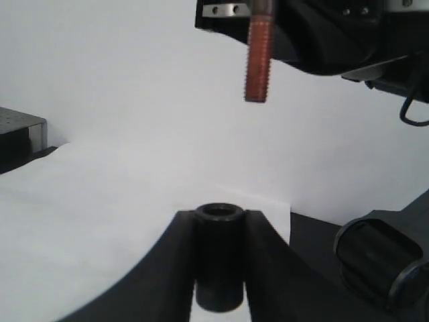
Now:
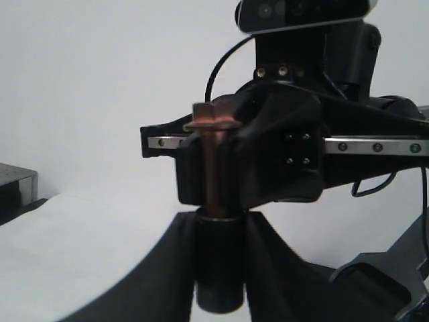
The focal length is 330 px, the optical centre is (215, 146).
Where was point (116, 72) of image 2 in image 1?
[125, 16]
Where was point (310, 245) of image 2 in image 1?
[317, 202]
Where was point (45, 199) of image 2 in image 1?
[55, 147]
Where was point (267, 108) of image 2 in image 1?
moved
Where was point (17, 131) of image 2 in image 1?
[25, 77]
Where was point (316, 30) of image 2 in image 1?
moved
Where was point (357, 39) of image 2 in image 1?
moved
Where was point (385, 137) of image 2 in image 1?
moved
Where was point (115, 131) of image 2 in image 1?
[124, 81]
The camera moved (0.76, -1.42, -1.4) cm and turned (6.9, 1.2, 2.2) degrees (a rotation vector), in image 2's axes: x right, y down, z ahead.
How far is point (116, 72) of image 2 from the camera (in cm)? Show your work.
Match in image 1: (125, 16)
Lens distortion: small
With the camera's turn undone = (125, 16) rotated by (-6.9, -1.2, -2.2) degrees = (117, 63)
Disparity in y = 63 - 72 = -9 px, too small to triangulate
Estimated depth: about 74.6 cm
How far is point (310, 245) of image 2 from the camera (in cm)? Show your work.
Match in image 1: (317, 202)
Lens distortion: small
With the camera's turn undone = (317, 202) rotated by (-6.9, -1.2, -2.2) degrees = (315, 239)
Disparity in y = 239 - 245 = -6 px, too small to triangulate
Estimated depth: about 72.7 cm
